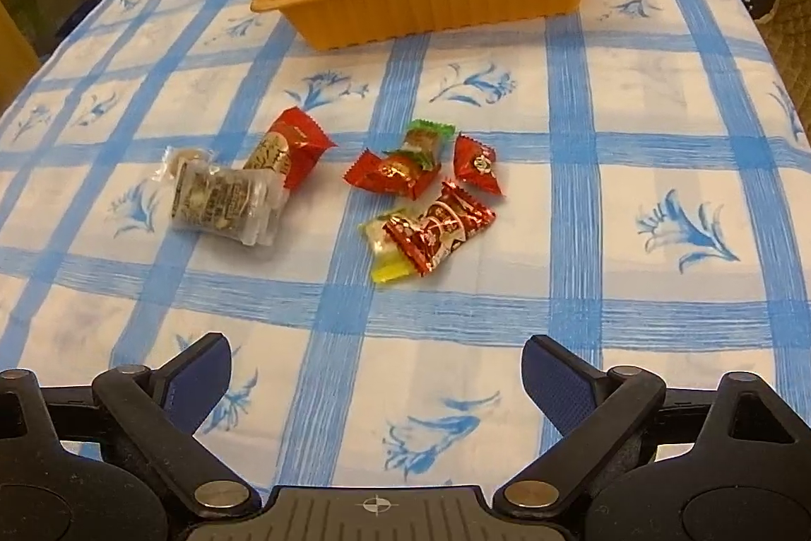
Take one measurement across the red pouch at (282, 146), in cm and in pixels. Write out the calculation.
Real size ≈ 3.6 cm
Edges: (266, 133), (311, 170)
Size in pixels = √((311 - 266)² + (170 - 133)²) = 58 px
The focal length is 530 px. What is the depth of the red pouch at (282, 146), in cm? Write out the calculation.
Depth = focal length · real size / size in pixels = 530 · 3.6 / 58 = 32.9 cm
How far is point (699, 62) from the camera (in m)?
0.32
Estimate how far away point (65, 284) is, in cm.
32.7
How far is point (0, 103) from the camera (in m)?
1.07
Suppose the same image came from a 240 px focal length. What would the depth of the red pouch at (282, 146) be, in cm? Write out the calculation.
Depth = focal length · real size / size in pixels = 240 · 3.6 / 58 = 14.9 cm
